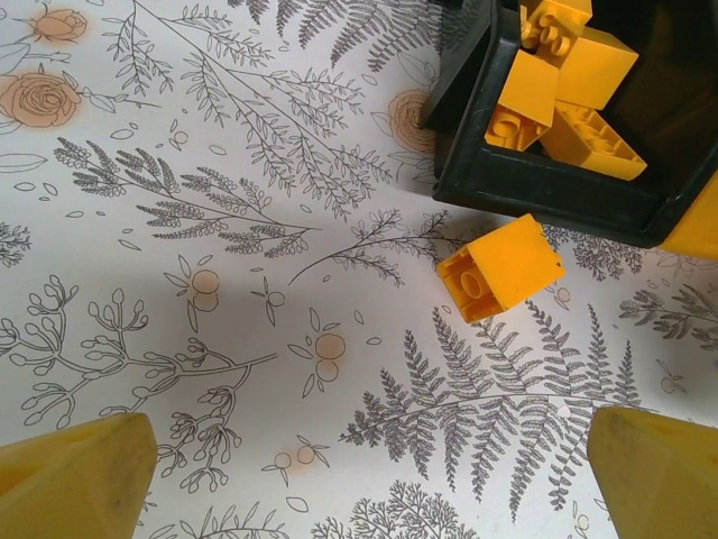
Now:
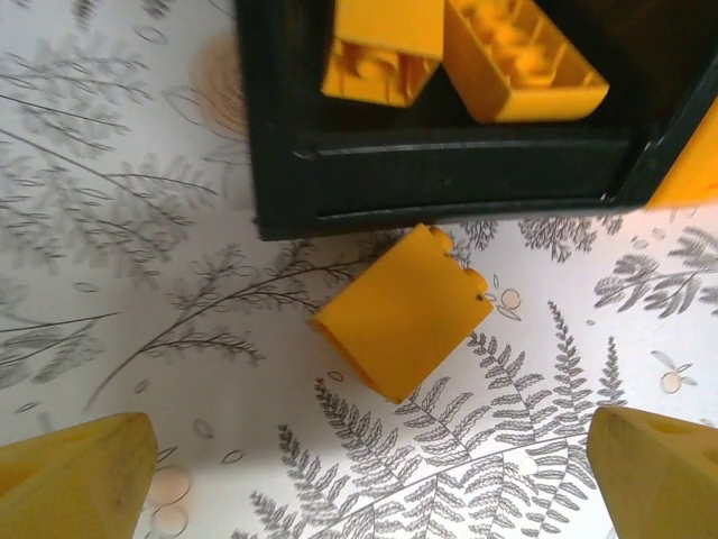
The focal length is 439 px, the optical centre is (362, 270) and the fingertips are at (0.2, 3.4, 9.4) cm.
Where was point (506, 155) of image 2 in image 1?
[586, 183]
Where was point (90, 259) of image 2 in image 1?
[311, 193]
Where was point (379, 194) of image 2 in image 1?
[510, 189]
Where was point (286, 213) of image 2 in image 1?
[459, 183]
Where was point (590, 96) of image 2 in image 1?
[636, 165]
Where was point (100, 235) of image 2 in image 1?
[320, 181]
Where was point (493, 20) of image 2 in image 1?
[577, 119]
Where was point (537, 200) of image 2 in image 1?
[598, 219]
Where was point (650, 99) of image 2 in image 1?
[671, 174]
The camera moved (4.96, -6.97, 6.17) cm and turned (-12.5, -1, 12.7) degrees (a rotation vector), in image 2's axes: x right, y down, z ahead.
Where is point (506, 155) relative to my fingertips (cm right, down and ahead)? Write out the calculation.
Match in image 1: (586, 183)
Lens distortion: small
Corrected for the turn = (586, 183) rotated by (12.5, 1, -12.7) degrees = (577, 22)
Shift in y = 22 - 155 = -133 px
Pixels from centre = 22 - 270 = -248 px
Depth = (focal length * move down - pixels from centre * move ahead) / shift = (439 * (-6.97) - (-248) * 6.17) / (-133) = (-3059.83 - (-1530.16)) / (-133) = -1529.67 / (-133) = 11.5 cm
Right of the camera = (x - centre x) * depth / focal length = (506 - 362) * 11.5 / 439 = 3.8 cm
Down from the camera = (y - centre y) * depth / focal length = (155 - 270) * 11.5 / 439 = -3.0 cm
From the fingertips = (right, down, depth) - fingertips = (3.8, -3.0, 11.5) - (0.2, 3.4, 9.4) = (3.6, -6.4, 2.1) cm
Between the fingers? no
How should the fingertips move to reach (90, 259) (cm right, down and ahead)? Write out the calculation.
Match in image 1: (311, 193)
Lens distortion: small
Corrected for the turn = (311, 193) rotated by (12.5, 1, -12.7) degrees = (288, 103)
Shift in x = 288 - 90 = 198 px
Pixels from centre = 288 - 362 = -74 px
Depth = (focal length * move right - pixels from centre * move ahead) / shift = (439 * 4.96 - (-74) * 6.17) / 198 = (2177.44 - (-456.58)) / 198 = 2634.02 / 198 = 13.3 cm
Right of the camera ≈ -8.4 cm
Down from the camera ≈ -0.3 cm
From the fingertips = (right, down, depth) - fingertips = (-8.4, -0.3, 13.3) - (0.2, 3.4, 9.4) = (-8.6, -3.7, 3.9) cm
Between the fingers? no
